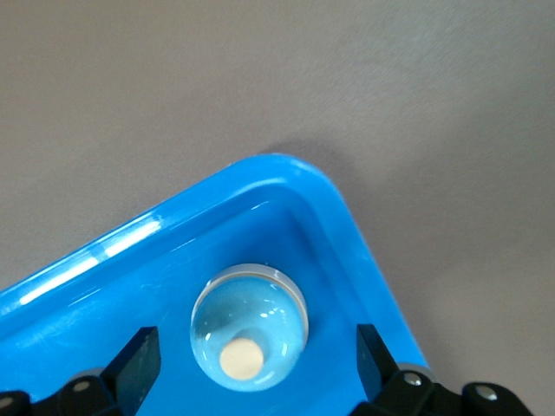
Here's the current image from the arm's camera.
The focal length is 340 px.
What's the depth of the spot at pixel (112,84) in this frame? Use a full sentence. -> The spot at pixel (112,84) is at a depth of 18.1 cm.
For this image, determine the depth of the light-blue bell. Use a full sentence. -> The depth of the light-blue bell is 15.7 cm.
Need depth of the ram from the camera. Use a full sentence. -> This photo doesn't show any ram.
